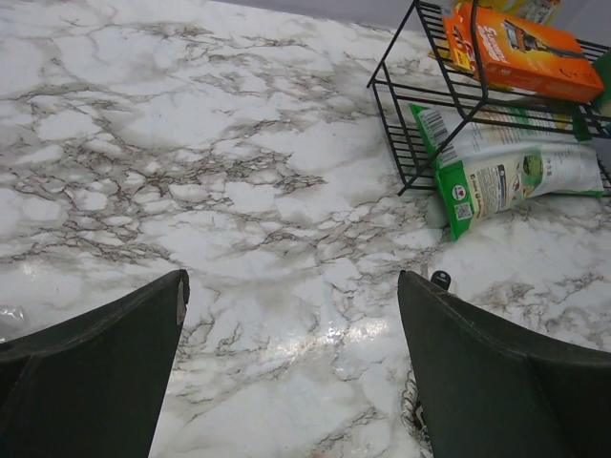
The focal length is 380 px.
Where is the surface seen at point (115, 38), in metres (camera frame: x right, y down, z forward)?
(-0.245, -0.248, 0.471)

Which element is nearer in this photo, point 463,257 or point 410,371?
point 410,371

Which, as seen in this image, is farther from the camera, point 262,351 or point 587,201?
point 587,201

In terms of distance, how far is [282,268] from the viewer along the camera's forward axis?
397 mm

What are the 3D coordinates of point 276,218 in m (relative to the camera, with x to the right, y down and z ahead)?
(-0.036, -0.016, 0.422)

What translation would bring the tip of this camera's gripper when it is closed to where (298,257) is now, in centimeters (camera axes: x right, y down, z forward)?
(-0.4, 0.7, 26.0)

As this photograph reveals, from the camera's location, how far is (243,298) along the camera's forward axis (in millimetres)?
371

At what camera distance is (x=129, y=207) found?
0.377 meters

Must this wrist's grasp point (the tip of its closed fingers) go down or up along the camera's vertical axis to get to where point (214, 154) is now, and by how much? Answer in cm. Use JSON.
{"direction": "up", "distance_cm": 11.2}

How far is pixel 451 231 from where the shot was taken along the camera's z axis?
493 millimetres

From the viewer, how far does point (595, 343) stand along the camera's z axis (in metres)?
0.481

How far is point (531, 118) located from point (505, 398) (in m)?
0.490

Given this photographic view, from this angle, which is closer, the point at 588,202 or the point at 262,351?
the point at 262,351

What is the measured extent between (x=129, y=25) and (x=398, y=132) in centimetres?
39.3

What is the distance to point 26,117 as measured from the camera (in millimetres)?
387

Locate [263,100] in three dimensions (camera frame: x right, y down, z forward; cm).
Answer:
(-6.0, -17.7, 49.7)

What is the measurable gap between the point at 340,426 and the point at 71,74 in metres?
0.479

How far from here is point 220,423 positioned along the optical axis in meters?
0.316

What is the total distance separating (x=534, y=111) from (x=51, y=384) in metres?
0.529

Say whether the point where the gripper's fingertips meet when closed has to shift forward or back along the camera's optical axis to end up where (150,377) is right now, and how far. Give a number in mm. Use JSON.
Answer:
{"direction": "back", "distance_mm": 35}

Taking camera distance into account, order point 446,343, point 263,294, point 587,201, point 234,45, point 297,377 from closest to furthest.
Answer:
1. point 446,343
2. point 297,377
3. point 263,294
4. point 234,45
5. point 587,201

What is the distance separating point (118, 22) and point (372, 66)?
37.3cm

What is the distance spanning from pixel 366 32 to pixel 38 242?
58.1 centimetres

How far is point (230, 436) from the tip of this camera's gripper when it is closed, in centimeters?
23.2

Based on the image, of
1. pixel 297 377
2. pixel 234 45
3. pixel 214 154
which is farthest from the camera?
pixel 234 45

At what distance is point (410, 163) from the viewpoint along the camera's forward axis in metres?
0.521

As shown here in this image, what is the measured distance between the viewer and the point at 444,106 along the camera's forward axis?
530mm
